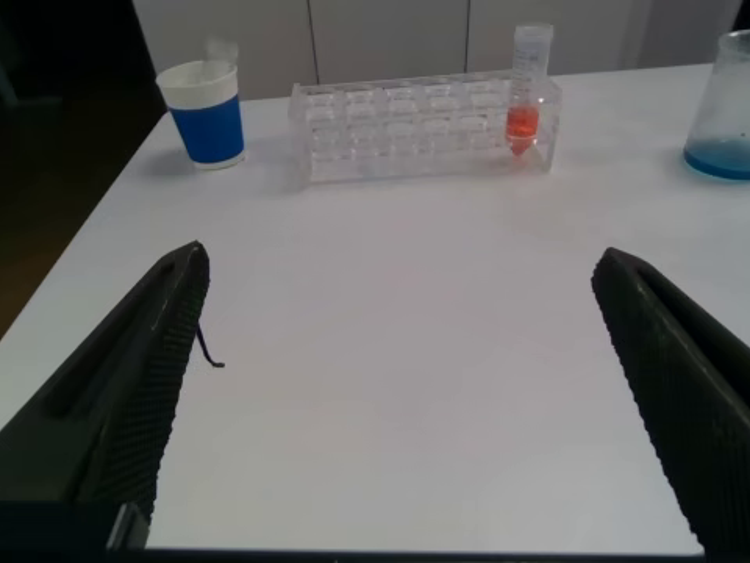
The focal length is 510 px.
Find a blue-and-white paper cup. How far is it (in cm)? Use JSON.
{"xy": [197, 85], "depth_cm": 46.5}
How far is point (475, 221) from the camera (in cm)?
41.9
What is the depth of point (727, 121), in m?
0.41
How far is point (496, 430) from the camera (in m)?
0.27
